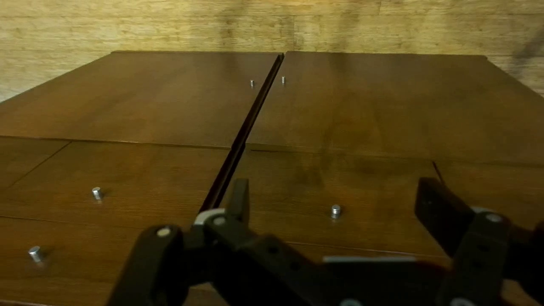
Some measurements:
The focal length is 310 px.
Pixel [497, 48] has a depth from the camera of 1.12m.
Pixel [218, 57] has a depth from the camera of 1.19m.
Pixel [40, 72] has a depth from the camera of 1.45m.
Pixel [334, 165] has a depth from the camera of 0.56m.
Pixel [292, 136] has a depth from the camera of 0.65m.
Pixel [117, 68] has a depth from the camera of 1.11m.
